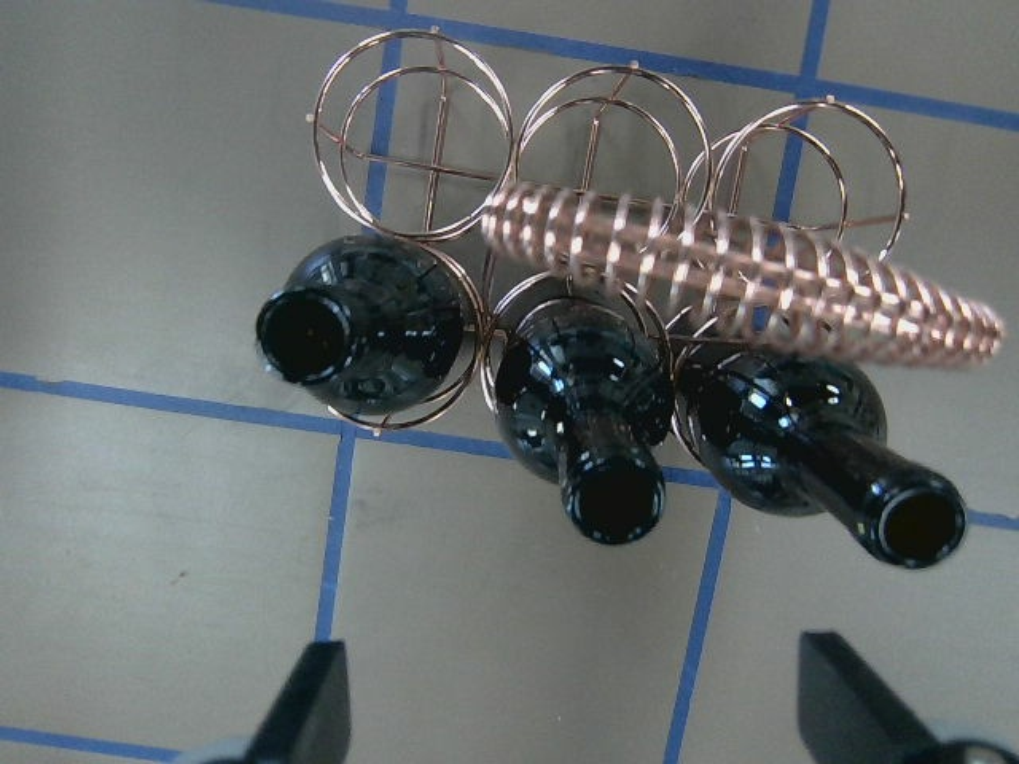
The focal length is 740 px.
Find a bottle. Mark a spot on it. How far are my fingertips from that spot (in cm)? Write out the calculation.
Where the fingertips would meet: at (568, 653), depth ≈ 16.0 cm
Bottle: at (581, 382), depth ≈ 25.8 cm
Ahead = object depth − fingertip depth = 25.8 − 16.0 = 9.8 cm
Right of the fingertips ≈ 1.1 cm
Down from the fingertips ≈ -5.8 cm
Total distance = √(ahead² + right² + down²) = √(9.8² + 1.1² + (-5.8)²) = 11.4 cm
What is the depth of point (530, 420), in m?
0.273
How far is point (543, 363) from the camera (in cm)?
27.5
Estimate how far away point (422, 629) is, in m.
0.472
